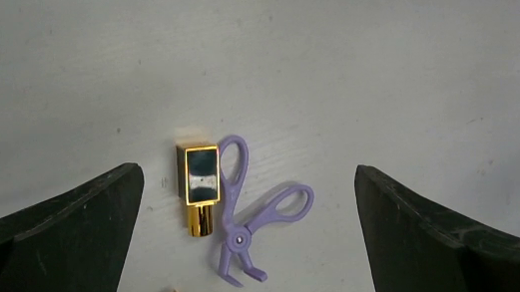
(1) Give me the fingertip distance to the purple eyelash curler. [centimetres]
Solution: 13.4
